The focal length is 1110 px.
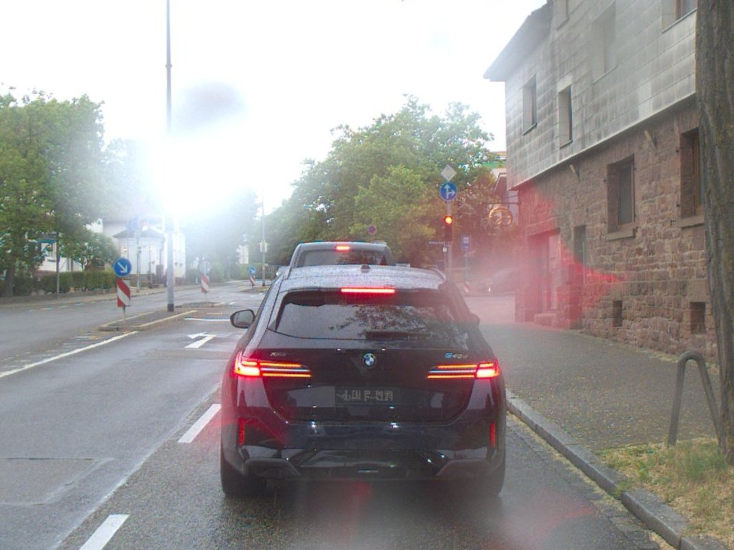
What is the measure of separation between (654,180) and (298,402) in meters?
12.4

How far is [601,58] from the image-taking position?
2036cm

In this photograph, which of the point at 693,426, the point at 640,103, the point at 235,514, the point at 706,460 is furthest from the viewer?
the point at 640,103

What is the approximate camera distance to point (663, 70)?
16.5 meters

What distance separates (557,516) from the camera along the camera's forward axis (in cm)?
654

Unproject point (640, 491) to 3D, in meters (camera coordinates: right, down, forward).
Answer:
(1.76, 1.33, 7.10)

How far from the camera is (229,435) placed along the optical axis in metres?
6.57

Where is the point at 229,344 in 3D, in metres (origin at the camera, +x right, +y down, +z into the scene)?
(-0.82, 0.40, 6.64)

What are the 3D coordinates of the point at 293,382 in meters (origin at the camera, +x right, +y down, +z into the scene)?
(-0.44, 0.61, 6.58)

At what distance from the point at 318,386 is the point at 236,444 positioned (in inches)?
23.2

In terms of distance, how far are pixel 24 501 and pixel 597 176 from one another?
51.9 ft

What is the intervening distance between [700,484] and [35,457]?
16.9ft

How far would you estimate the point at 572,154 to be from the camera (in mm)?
22025

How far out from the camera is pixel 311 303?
6.63 metres

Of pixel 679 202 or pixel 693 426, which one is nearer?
pixel 693 426

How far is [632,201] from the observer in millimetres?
19757

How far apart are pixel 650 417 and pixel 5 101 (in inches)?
2113

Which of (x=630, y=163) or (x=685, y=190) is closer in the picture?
(x=685, y=190)

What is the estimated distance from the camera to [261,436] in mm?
6598

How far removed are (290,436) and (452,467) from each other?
3.25 ft

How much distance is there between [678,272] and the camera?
16.7 meters

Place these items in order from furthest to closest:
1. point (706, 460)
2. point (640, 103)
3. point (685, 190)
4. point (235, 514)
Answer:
point (640, 103) → point (685, 190) → point (706, 460) → point (235, 514)

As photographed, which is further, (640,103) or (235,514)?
(640,103)
